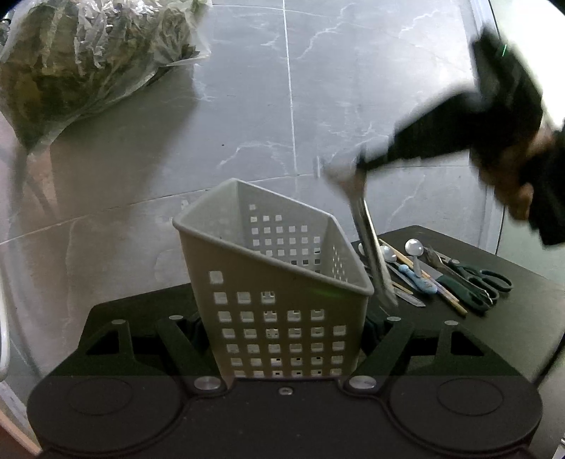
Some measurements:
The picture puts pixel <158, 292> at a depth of 374mm.
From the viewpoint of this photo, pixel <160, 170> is 333mm away.
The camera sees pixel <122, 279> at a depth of 354mm.
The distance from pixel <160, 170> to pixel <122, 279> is 177mm.
